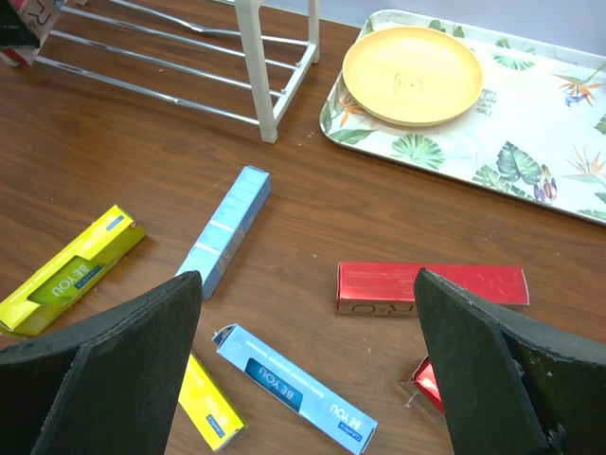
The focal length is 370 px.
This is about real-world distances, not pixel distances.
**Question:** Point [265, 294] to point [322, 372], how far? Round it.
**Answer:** 0.10 metres

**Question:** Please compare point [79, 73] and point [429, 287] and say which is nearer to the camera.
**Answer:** point [429, 287]

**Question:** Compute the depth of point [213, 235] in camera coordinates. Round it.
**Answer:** 0.41 metres

